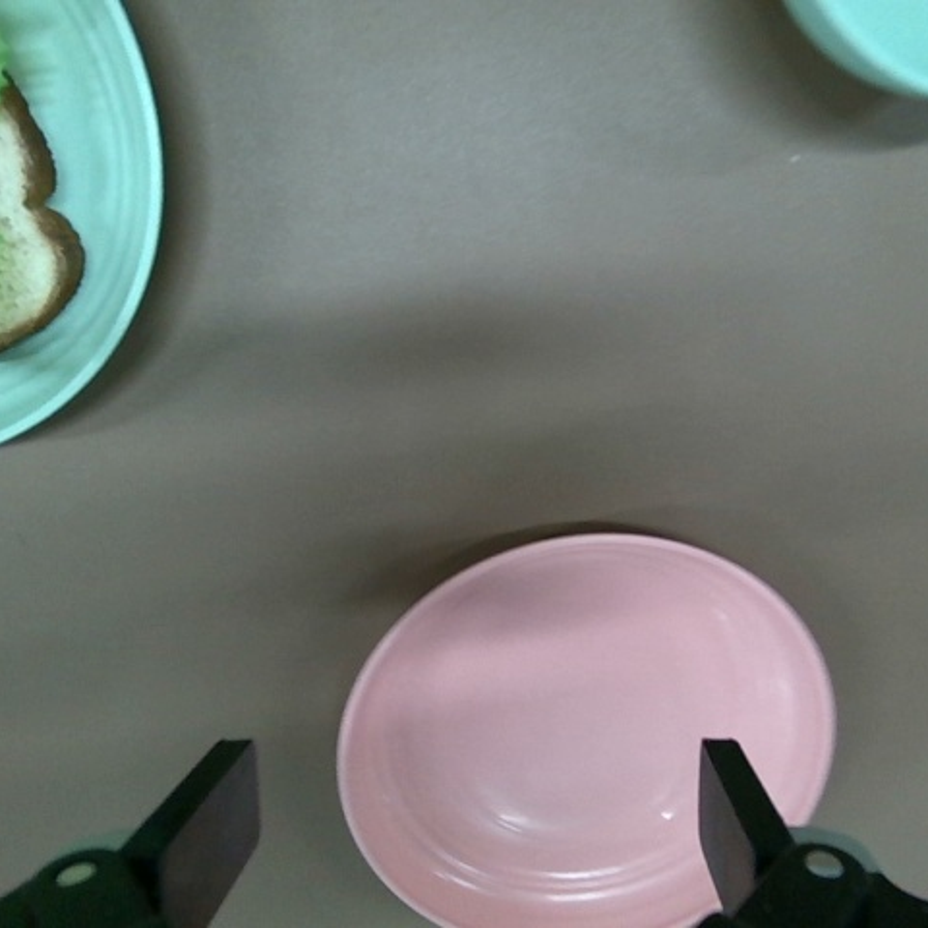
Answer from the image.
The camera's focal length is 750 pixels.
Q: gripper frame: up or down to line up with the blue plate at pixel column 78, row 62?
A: Shift up.
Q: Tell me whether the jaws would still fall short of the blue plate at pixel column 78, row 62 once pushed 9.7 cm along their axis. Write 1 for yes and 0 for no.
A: 0
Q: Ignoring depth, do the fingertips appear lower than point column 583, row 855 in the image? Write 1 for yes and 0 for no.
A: 0.
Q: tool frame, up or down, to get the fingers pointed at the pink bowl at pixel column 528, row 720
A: Move the gripper down.
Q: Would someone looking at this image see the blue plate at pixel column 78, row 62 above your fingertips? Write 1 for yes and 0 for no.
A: 1.
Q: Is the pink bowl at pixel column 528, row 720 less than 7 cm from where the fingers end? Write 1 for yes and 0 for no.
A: 0
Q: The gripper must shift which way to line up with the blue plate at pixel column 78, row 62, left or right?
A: The answer is left.
